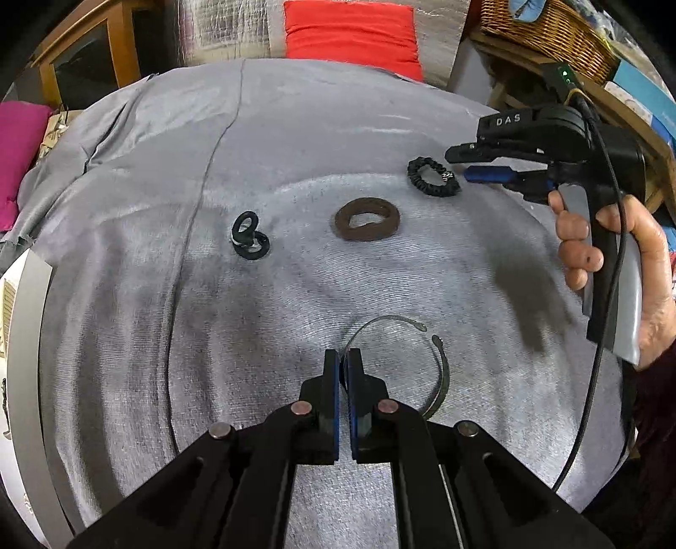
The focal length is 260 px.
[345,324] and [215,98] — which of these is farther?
[215,98]

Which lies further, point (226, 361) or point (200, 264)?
point (200, 264)

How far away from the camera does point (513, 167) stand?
0.28m

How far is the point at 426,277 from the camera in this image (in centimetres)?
16.8

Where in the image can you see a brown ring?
(366, 219)

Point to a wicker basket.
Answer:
[549,28]

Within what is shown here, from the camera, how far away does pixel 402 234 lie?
18.7 cm

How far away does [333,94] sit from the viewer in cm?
37.0

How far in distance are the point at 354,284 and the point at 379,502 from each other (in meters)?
0.13

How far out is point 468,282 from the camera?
6.58 inches

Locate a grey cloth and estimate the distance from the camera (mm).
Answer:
(295, 139), 264 mm

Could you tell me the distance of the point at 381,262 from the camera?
0.567ft

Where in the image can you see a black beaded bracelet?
(433, 176)

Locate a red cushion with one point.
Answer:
[350, 38]

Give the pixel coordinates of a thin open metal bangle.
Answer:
(444,376)

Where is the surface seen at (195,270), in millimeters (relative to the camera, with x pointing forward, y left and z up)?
(165, 100, 14)

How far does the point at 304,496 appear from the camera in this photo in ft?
0.33

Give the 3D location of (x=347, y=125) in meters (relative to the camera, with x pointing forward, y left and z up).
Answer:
(0.288, -0.013, 0.214)

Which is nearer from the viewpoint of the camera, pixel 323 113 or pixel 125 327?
pixel 125 327

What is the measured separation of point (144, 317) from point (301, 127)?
28.2 cm

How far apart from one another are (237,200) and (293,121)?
17.8 centimetres

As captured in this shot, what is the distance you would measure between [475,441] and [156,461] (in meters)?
0.16

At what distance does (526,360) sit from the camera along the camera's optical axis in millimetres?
139
